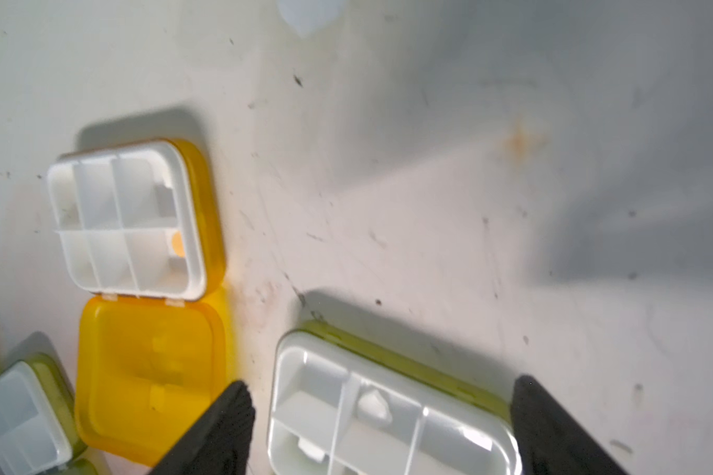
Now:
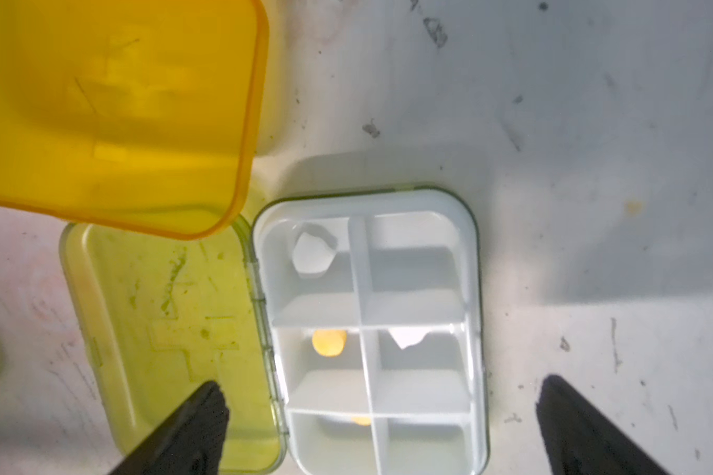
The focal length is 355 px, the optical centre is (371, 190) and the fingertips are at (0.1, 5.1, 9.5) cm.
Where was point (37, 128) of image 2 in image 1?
[124, 381]
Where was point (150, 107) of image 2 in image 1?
[176, 365]
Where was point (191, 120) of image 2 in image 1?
[194, 377]
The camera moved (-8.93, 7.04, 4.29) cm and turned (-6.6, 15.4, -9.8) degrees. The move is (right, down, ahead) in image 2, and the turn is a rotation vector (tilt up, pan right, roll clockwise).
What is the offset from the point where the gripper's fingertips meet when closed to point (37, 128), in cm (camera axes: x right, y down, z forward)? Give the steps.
In image 1: (124, 381)
Lens distortion: small, but non-square pixels can throw off triangulation
Depth by eye ~ 12.0 cm
Right of the camera = (x - centre x) * depth / focal length = (37 - 371) * 12.0 / 355 = -11.3 cm
Down from the camera = (y - centre y) * depth / focal length = (128 - 190) * 12.0 / 355 = -2.1 cm
From the fingertips = (right, down, depth) - fingertips = (-11.3, -2.1, 12.0) - (0.1, 5.1, 9.5) = (-11.4, -7.2, 2.5) cm
Would the fingertips close on that exact spot? no
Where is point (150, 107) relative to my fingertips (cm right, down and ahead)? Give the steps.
In image 1: (176, 365)
Lens distortion: small, but non-square pixels can throw off triangulation
Depth by eye ~ 11.5 cm
Right of the camera ~ -7.2 cm
Down from the camera ~ -2.5 cm
From the fingertips = (right, down, depth) - fingertips = (-7.2, -2.5, 11.5) - (0.1, 5.1, 9.5) = (-7.3, -7.6, 2.0) cm
Would the fingertips close on that exact spot? no
